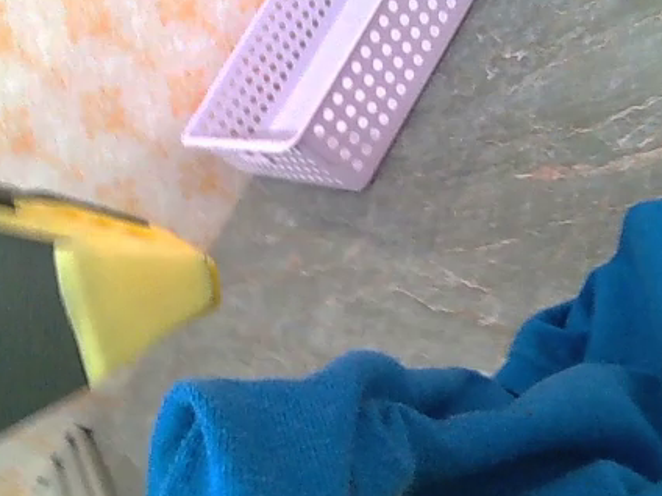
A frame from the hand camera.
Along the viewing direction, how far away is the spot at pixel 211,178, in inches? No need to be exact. Approximately 29 inches.
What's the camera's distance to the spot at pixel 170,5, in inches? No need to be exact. Approximately 26 inches.
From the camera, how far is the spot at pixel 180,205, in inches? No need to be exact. Approximately 28 inches.
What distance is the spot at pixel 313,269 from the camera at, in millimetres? Approximately 512 millimetres.
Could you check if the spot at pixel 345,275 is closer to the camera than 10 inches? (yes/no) No.
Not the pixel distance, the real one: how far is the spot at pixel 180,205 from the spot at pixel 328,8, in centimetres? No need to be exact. Approximately 29 centimetres.
